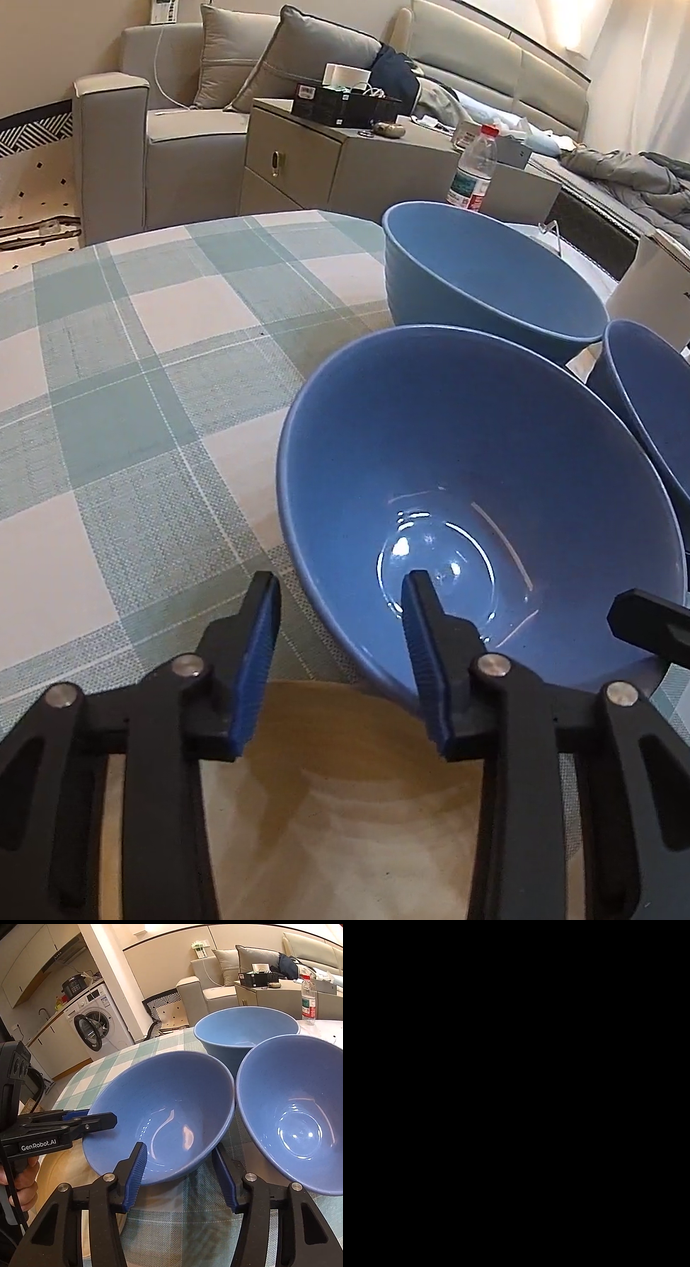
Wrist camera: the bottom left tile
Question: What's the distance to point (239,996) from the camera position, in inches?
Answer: It's roughly 32.1in from the lens.

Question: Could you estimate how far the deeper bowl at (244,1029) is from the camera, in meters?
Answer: Estimated at 0.269m.

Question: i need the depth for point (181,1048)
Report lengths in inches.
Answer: About 15.4in.

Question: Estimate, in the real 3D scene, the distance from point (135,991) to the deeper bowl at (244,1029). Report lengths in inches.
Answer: approx 70.0in

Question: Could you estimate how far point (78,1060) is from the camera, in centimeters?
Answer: Maybe 198.0cm.

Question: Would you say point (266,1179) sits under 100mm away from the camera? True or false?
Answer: False.

